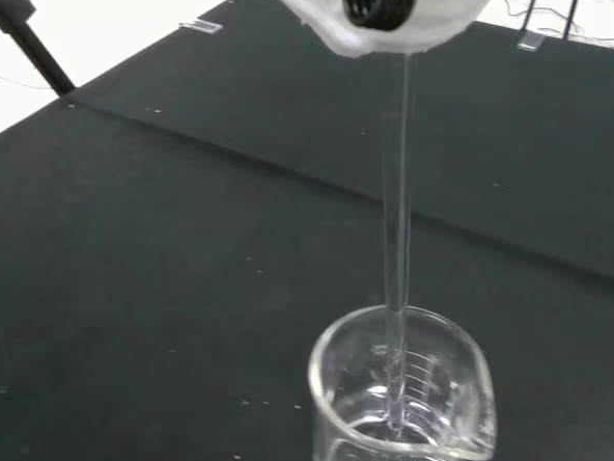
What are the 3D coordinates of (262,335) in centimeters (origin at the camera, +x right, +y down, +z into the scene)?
(-2.6, 6.3, 37.8)

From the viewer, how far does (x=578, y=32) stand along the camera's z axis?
7.553ft

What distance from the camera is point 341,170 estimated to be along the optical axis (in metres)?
0.499

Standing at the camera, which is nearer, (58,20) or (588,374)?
(588,374)

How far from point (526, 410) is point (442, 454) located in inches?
5.57

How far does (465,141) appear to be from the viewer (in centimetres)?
52.6

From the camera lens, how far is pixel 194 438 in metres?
0.329

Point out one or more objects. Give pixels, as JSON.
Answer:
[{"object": "thin glass rod", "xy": [396, 225]}, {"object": "small clear beaker", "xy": [433, 410]}]

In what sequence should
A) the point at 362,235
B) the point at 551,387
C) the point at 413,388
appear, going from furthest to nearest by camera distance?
the point at 362,235 → the point at 551,387 → the point at 413,388

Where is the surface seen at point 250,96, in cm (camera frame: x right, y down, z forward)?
(-5.2, -12.4, 58.8)

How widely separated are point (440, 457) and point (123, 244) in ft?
0.951

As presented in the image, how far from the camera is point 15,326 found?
388mm

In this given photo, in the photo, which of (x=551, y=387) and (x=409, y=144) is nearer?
(x=551, y=387)

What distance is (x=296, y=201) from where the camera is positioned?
47.1 centimetres

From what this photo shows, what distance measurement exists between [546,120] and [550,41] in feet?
0.520

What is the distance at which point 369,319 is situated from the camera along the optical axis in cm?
26.6

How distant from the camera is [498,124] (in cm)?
54.4

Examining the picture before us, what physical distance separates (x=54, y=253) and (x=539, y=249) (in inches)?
12.93
